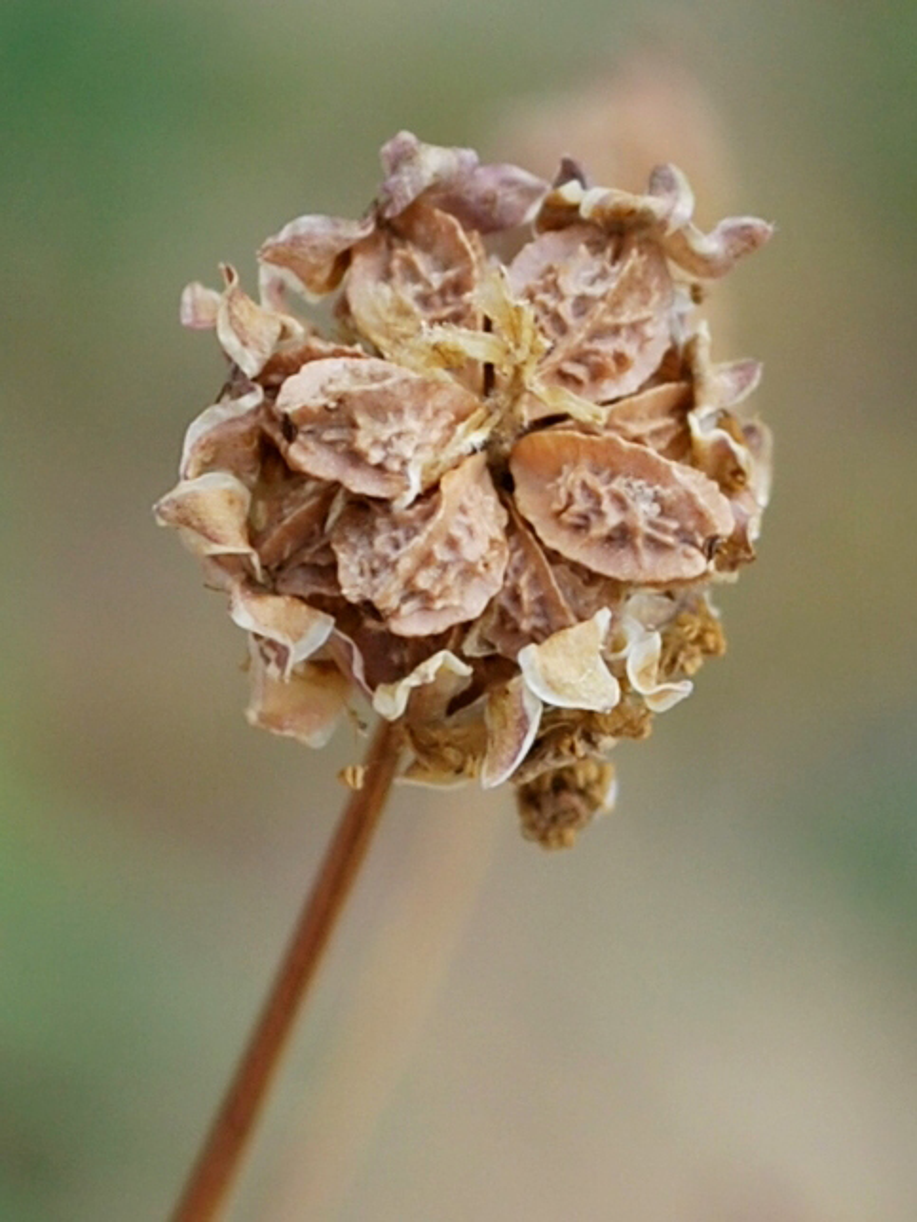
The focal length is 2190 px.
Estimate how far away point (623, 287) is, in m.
0.041
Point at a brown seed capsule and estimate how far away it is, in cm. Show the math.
Pixel: (481, 469)
Edge pixels: (452, 782), (498, 167)
Size in the image = sqrt((498 - 452)**2 + (782 - 167)**2) = 617 px
Actual size ~ 1.1 cm
Depth = focal length * actual size / size in the image = 2190 * 1.1 / 617 = 3.9 cm
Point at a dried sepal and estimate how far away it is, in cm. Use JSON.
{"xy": [657, 221], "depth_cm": 4.1}
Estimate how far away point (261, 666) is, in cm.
3.9
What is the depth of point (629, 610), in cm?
3.9
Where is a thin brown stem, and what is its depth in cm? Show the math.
Pixel: (291, 987)
Edge pixels: (192, 1219), (393, 729)
Size in the image = sqrt((393 - 192)**2 + (1219 - 729)**2) = 530 px
Actual size ~ 1.0 cm
Depth = focal length * actual size / size in the image = 2190 * 1.0 / 530 = 4.1 cm
